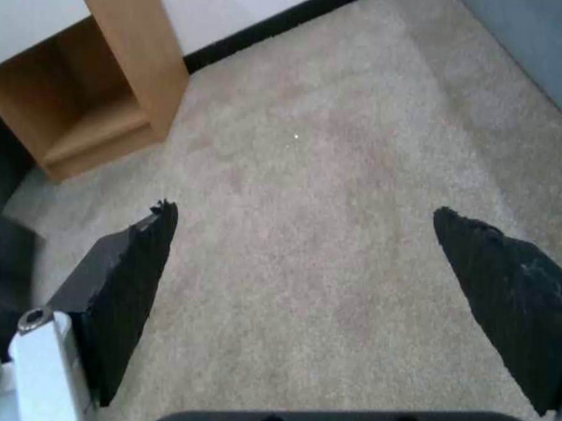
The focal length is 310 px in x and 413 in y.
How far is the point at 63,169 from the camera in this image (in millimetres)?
920

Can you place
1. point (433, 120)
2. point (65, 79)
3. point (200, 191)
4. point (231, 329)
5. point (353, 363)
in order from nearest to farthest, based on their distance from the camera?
point (353, 363)
point (231, 329)
point (433, 120)
point (200, 191)
point (65, 79)

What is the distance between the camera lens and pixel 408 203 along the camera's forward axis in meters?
0.465

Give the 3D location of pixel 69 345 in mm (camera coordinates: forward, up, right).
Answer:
(68, -23, -48)

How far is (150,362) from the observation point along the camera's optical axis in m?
0.458

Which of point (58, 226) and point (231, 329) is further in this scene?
point (58, 226)

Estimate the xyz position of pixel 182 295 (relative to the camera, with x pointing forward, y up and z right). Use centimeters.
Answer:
(51.4, -10.9, -16.9)

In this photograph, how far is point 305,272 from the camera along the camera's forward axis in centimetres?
45.9

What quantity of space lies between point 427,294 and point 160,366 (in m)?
0.383

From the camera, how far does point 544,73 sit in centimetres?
47.9

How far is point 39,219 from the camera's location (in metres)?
0.843

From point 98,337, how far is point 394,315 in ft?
1.195

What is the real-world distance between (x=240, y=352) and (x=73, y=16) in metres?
0.682

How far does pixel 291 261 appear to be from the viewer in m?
0.477

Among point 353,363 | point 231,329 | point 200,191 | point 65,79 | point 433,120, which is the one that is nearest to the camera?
point 353,363

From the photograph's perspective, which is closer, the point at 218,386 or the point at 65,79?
the point at 218,386

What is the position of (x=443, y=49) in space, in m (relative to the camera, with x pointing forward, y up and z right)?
(0.653, 0.259, 0.349)

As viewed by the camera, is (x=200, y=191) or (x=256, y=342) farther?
(x=200, y=191)

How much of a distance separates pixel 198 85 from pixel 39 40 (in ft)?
1.367

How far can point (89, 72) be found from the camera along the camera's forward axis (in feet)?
3.491

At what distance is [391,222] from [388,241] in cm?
2.7

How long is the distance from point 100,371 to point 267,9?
3.404 ft

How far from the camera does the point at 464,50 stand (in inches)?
24.73
